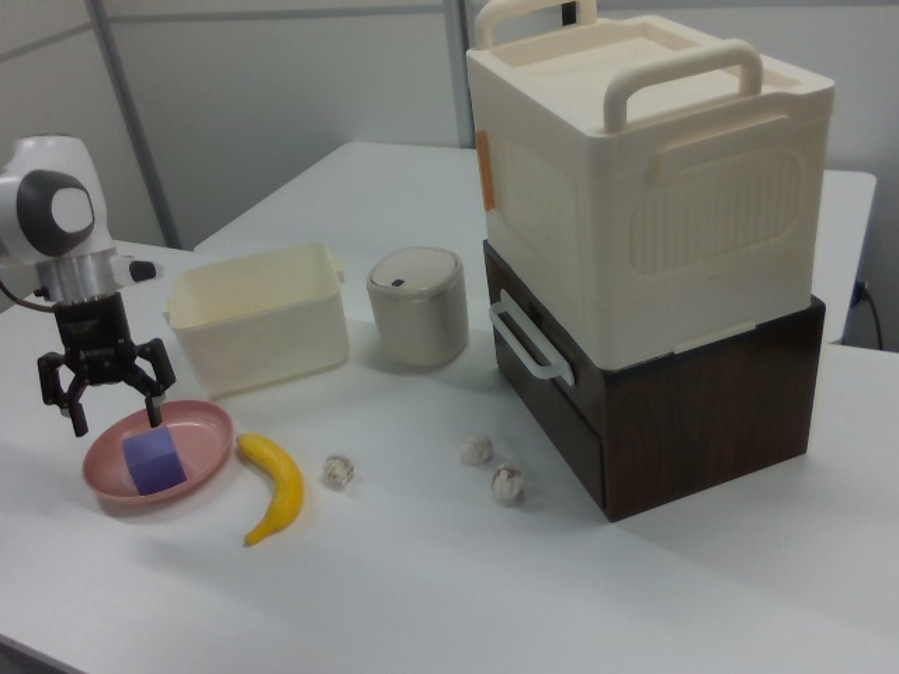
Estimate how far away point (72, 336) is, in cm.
96.8
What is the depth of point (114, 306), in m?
0.982
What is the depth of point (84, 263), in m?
0.946
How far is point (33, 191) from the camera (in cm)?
84.4
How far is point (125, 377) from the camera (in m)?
0.999
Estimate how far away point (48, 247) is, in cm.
86.3
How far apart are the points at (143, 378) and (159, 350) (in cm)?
4.3
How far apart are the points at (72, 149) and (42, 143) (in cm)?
3.1
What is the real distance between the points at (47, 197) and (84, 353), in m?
0.218
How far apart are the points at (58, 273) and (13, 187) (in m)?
0.129
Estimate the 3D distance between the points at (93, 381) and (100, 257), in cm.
15.2
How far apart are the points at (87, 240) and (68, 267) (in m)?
0.036
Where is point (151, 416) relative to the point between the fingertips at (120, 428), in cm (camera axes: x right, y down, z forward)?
4.3, -1.7, -1.6
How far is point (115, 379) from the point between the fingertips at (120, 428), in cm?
6.7
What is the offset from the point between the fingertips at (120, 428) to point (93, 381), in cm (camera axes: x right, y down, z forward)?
-2.1, -5.9, -2.6
